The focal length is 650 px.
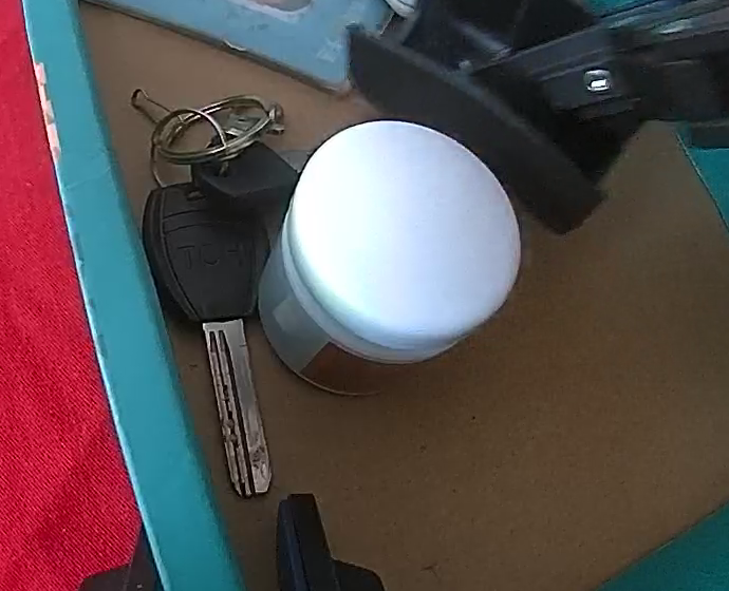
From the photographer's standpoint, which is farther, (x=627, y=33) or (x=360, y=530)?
(x=360, y=530)

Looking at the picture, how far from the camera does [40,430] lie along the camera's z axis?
0.124 m

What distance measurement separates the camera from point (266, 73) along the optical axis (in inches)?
6.65

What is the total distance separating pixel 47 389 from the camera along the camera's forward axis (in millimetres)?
127

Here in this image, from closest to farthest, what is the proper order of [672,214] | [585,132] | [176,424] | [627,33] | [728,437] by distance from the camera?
[176,424] → [627,33] → [585,132] → [728,437] → [672,214]

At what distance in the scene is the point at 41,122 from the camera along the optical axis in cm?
15.2

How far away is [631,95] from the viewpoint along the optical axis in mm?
105

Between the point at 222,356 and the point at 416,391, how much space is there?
0.044m

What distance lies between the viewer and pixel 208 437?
129mm

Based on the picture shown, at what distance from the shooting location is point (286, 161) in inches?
6.25

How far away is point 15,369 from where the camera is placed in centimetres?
12.7

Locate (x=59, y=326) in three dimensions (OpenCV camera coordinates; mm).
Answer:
(-68, 6, 133)

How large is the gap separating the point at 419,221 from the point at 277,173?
0.166 ft

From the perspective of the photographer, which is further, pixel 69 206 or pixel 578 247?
pixel 578 247

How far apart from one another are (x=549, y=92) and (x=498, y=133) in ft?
0.055

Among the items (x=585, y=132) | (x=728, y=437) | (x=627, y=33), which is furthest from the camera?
(x=728, y=437)

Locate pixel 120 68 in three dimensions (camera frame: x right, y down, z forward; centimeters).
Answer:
(-6.4, -6.4, 16.1)

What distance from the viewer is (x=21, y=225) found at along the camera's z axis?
0.459ft

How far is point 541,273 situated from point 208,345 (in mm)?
86

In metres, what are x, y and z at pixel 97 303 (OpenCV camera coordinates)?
(-0.037, 0.001, 0.085)

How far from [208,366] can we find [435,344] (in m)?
0.054

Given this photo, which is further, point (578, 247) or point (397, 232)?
point (578, 247)

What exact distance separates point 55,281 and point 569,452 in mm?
128
